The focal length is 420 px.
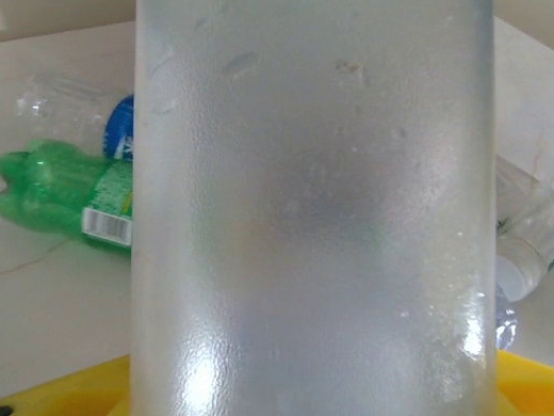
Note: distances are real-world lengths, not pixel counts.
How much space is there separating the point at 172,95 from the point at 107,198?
22.1 centimetres

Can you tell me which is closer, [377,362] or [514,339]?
[377,362]

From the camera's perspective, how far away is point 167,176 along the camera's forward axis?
5.1 cm

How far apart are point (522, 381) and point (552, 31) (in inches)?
29.30

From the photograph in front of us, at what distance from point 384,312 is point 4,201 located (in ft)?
0.967

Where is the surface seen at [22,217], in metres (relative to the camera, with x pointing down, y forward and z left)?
(0.006, 0.277, 0.163)

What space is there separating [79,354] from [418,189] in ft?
0.834

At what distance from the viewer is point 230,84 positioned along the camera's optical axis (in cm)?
4.9

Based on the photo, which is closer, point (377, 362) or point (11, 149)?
point (377, 362)

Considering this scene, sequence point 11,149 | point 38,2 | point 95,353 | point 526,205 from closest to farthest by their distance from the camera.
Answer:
1. point 95,353
2. point 526,205
3. point 11,149
4. point 38,2

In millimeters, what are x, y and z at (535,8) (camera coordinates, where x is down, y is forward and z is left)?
(-316, 629, -408)

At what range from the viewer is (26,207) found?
10.68 inches

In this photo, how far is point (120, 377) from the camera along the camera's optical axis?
6.3 cm

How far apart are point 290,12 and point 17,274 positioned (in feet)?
0.960

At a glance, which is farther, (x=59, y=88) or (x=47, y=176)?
(x=59, y=88)

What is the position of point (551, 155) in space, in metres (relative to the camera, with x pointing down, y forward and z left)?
(-0.053, 0.405, -0.278)

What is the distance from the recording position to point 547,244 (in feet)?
0.920

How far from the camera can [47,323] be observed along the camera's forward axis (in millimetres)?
260

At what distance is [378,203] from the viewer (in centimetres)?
4.8

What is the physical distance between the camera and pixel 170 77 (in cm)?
5.2

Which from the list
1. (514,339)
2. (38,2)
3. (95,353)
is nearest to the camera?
(95,353)

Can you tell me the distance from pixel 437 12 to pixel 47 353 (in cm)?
27.1

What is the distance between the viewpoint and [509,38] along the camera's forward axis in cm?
56.8
